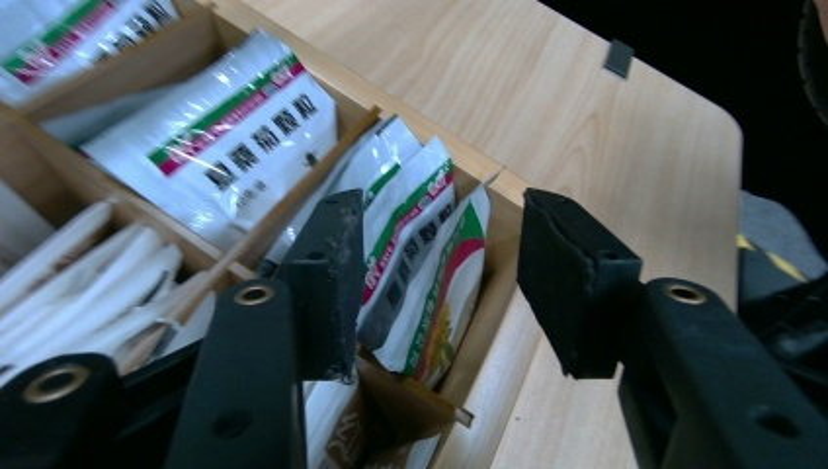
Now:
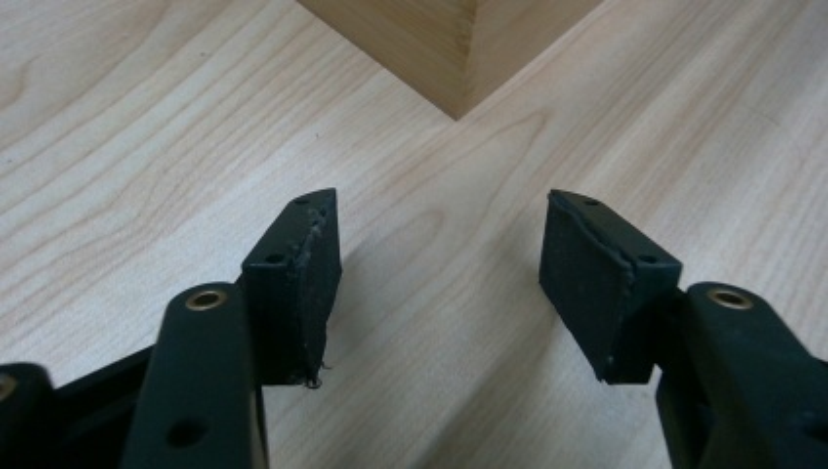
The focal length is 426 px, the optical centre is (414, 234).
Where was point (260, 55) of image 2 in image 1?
out of view
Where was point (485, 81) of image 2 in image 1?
out of view
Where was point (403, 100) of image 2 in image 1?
out of view
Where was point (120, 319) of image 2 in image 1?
out of view
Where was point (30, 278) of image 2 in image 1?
out of view
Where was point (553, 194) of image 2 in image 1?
on the gripper
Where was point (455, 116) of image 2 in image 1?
out of view
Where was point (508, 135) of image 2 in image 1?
out of view
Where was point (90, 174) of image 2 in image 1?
out of view
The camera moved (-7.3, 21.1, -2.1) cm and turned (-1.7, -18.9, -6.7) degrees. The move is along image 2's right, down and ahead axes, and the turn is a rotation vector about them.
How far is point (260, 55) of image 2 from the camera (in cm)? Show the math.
Same point in image 1: out of view, so can't triangulate
Depth ≈ 13.8 cm
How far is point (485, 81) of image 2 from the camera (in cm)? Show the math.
Same point in image 1: out of view, so can't triangulate
Depth ≈ 12.5 cm
